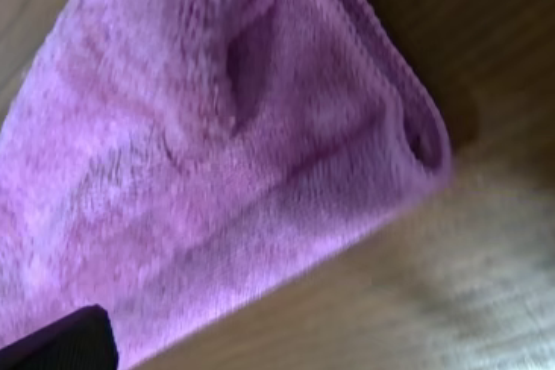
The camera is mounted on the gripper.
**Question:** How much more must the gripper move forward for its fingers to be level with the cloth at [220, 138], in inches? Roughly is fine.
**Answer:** Approximately 2in.

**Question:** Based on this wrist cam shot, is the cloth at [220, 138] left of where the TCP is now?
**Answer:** yep

